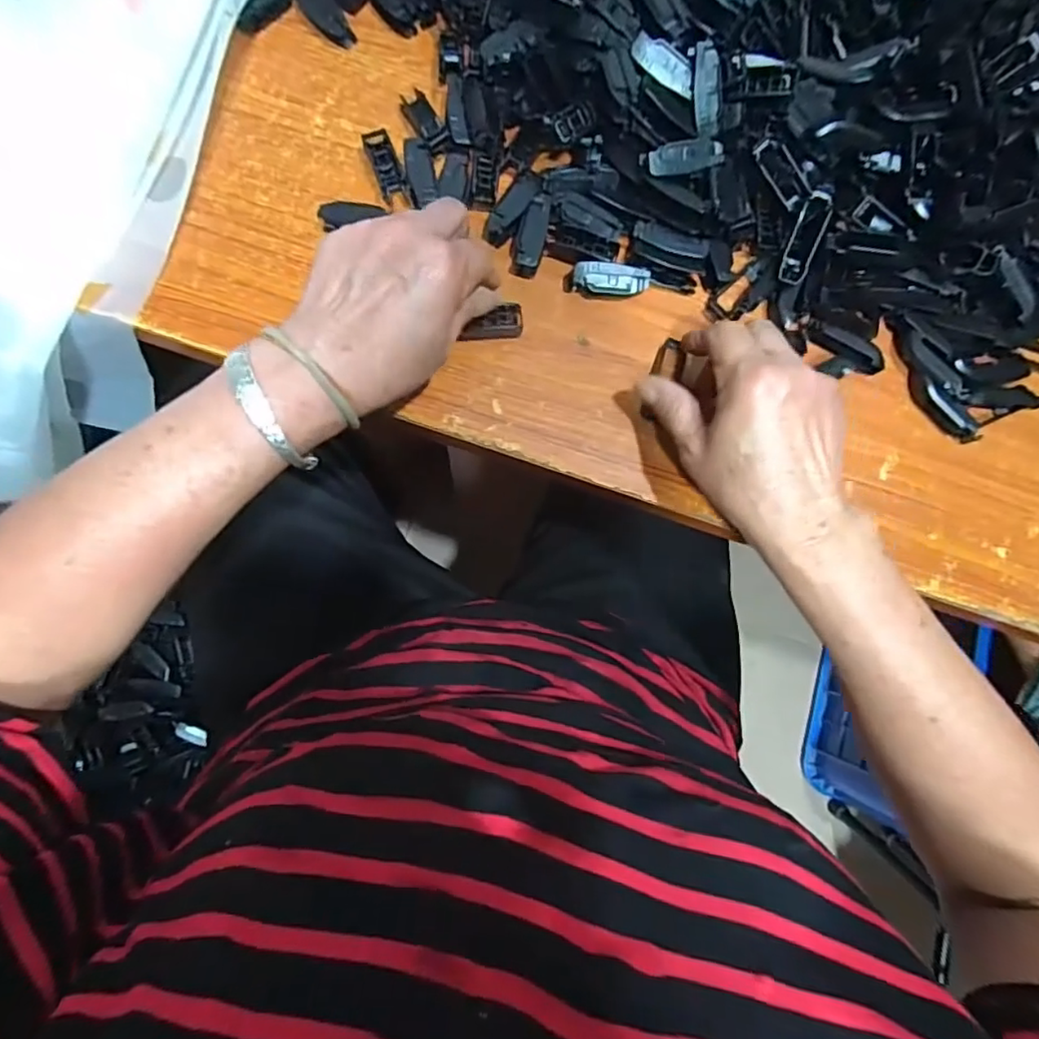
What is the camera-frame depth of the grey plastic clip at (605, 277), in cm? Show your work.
Opposite edges: (570, 276), (650, 283)
Real span across the view: about 5.1 cm
Span in the image = sqrt((650 - 570)^2 + (283 - 276)^2) = 80 px
Focal length: about 590 px
Distance = focal length * real span / span in the image = 590 * 5.1 / 80 = 37.6 cm
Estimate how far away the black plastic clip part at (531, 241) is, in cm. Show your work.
Opposite edges: (541, 193), (524, 278)
Real span across the view: about 5.6 cm
Span in the image = sqrt((541 - 524)^2 + (278 - 193)^2) = 87 px
Distance = focal length * real span / span in the image = 590 * 5.6 / 87 = 38.0 cm
